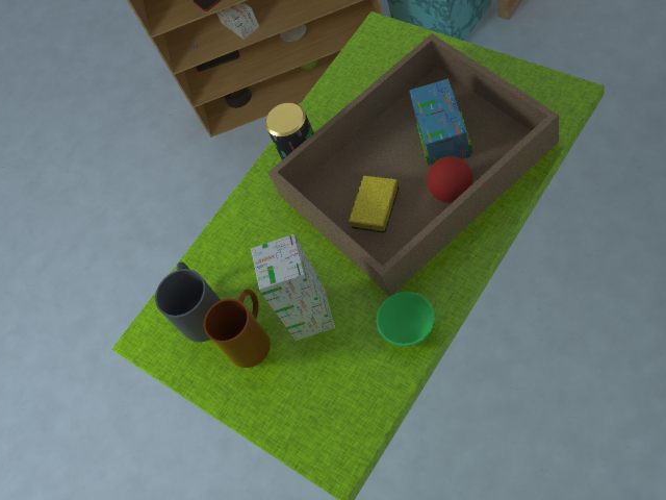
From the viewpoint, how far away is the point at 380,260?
1.33 meters

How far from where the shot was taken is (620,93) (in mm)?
2508

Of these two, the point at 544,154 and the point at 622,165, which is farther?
the point at 622,165

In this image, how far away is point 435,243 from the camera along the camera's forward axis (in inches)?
50.71

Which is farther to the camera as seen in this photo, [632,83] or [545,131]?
[632,83]

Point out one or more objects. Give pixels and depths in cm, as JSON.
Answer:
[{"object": "box", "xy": [440, 121], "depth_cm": 135.3}, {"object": "mug", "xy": [231, 323], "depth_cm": 130.2}, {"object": "can", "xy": [287, 127], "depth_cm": 138.1}]

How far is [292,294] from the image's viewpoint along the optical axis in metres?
1.17

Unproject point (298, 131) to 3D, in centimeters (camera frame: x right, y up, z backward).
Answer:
(-6.0, 20.5, -138.1)

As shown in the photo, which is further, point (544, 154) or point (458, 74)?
point (458, 74)

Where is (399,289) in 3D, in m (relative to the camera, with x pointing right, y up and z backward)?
(0.108, -0.064, -1.301)

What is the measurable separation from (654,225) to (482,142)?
1.09m

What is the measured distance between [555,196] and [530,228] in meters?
0.13

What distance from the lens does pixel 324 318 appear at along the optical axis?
1.26m

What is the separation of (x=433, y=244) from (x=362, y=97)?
31.5 centimetres

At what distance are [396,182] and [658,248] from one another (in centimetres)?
117.5

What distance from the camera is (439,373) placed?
220.2cm

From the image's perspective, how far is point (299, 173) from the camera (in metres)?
1.43

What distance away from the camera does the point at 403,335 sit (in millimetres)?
1255
